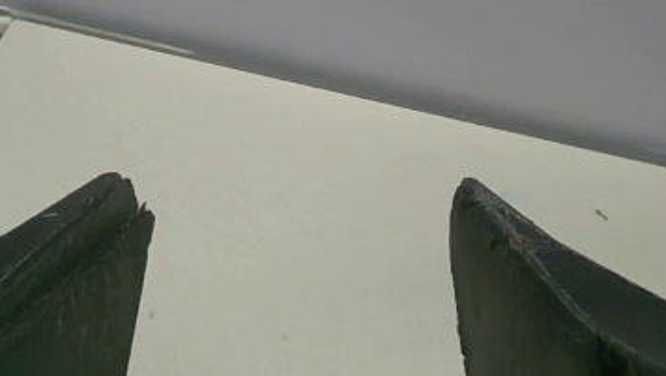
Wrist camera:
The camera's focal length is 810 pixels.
1. Could you estimate how much farther the spot at pixel [397, 100] is from the camera than the spot at pixel [17, 174] (cm)?
Relative to the spot at pixel [17, 174], the spot at pixel [397, 100] is further back by 12.8 cm.
2. Could you estimate how much farther the spot at pixel [229, 363] is from the camera than the spot at pixel [483, 210] (cm)?
Relative to the spot at pixel [483, 210], the spot at pixel [229, 363] is further back by 42.4 cm.
3. What is the distance between the camera and the spot at pixel [279, 212] (cm)?
From the viewpoint of this photo, the spot at pixel [279, 212] is 62.7 cm away.
4. How far is the spot at pixel [406, 339] from me, looking through this camera (cm)?
The range from the camera to the spot at pixel [406, 339] is 58.1 cm.
5. How far is the spot at pixel [629, 253] from me, looking through this camera (cm)?
Seen from the camera, the spot at pixel [629, 253] lies at a depth of 66.2 cm.
6. The spot at pixel [397, 100] and the spot at pixel [406, 339]: distance (cm)?
The spot at pixel [397, 100] and the spot at pixel [406, 339] sit about 23.9 cm from each other.
